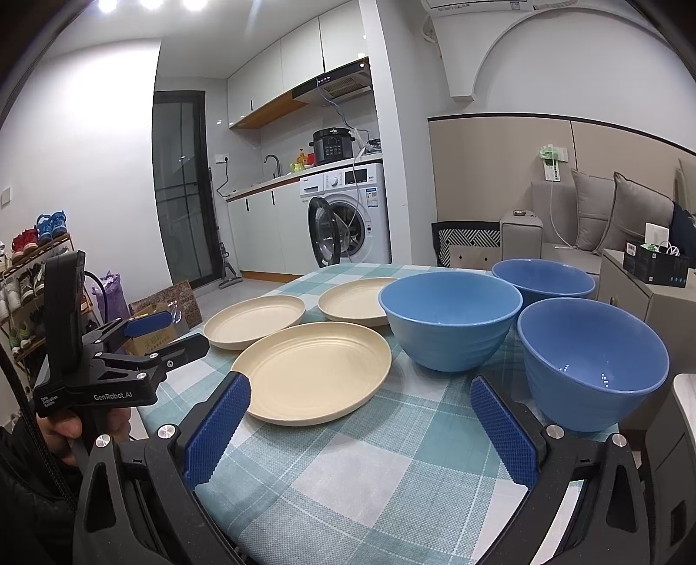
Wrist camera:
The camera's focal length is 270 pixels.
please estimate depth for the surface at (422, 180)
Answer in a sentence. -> The surface at (422, 180) appears at a camera distance of 1549 millimetres.
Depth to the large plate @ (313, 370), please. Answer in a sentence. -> The camera is separated from the large plate @ (313, 370) by 319 millimetres.
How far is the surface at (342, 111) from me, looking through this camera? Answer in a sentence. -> The camera depth at the surface at (342, 111) is 1903 millimetres.
